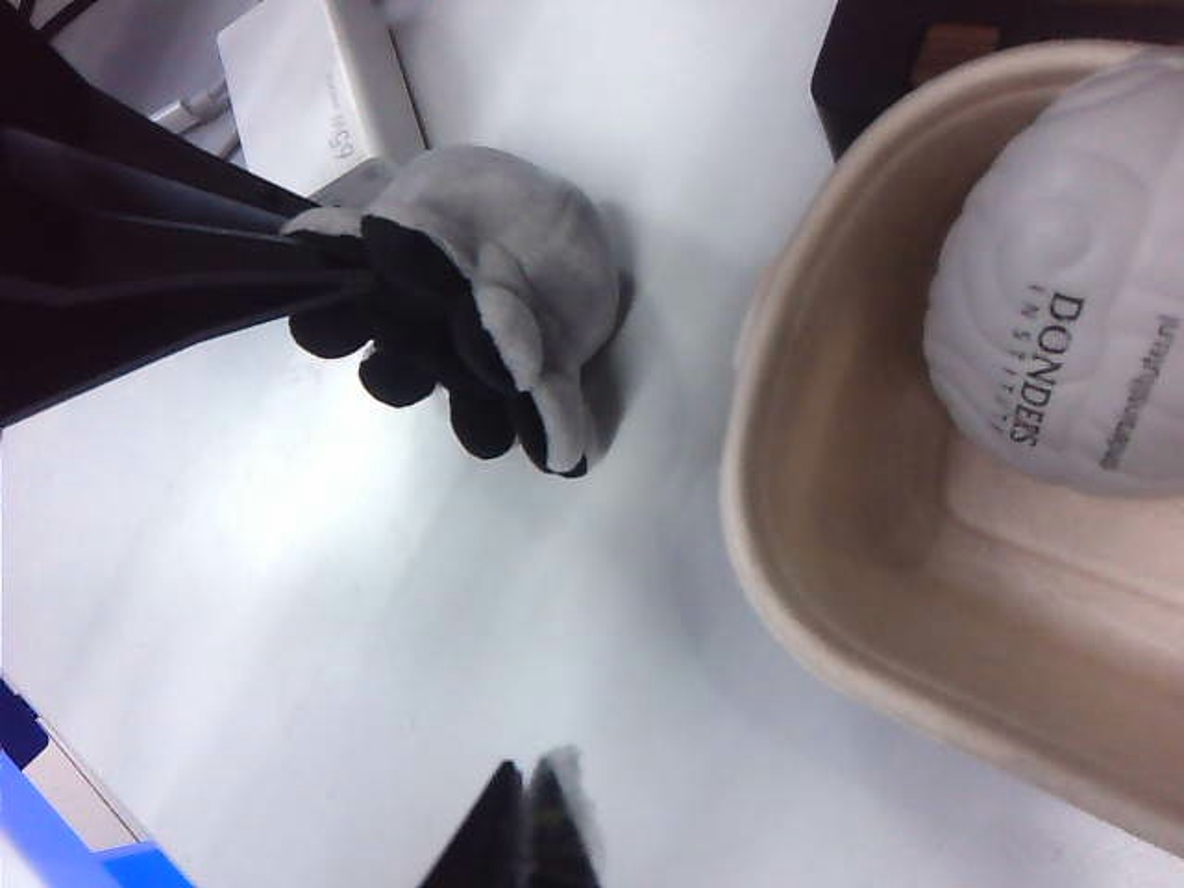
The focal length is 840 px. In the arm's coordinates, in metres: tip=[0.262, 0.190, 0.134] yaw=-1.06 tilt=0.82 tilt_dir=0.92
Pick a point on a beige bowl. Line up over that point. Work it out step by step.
Beige bowl: at (1001, 609)
Where the gripper would land: (756, 683)
Error right in the image ~ 0.051 m
Error up in the image ~ 0.018 m
Image right, in the arm's axes = (cos(yaw), sin(yaw)) = (cos(-1.06), sin(-1.06)) = (0.489, -0.872)
Image up, in the arm's axes = (-sin(yaw), cos(yaw)) = (0.872, 0.489)
Move = error right * image right + error up * image up = 0.051 * (0.489, -0.872) + 0.018 * (0.872, 0.489) = (0.041, -0.036) m
Target = tip + move = (0.262, 0.190) + (0.041, -0.036) = (0.303, 0.154) m
Distance to move = sqrt(0.041**2 + (-0.036)**2) = 0.055 m
Lined up to begin with (within 0.02 m)? 0.055 >= 0.02, so no
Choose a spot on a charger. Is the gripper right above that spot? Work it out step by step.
Charger: at (326, 121)
Where the gripper would land: (756, 683)
Error right in the image ~ -0.107 m
Error up in the image ~ 0.145 m
Image right, in the arm's axes = (cos(yaw), sin(yaw)) = (cos(-1.06), sin(-1.06)) = (0.489, -0.872)
Image up, in the arm's axes = (-sin(yaw), cos(yaw)) = (0.872, 0.489)
Move = error right * image right + error up * image up = -0.107 * (0.489, -0.872) + 0.145 * (0.872, 0.489) = (0.074, 0.164) m
Target = tip + move = (0.262, 0.190) + (0.074, 0.164) = (0.336, 0.354) m
Distance to move = sqrt(0.074**2 + 0.164**2) = 0.180 m
Lined up (within 0.02 m)? 0.180 >= 0.02, so no
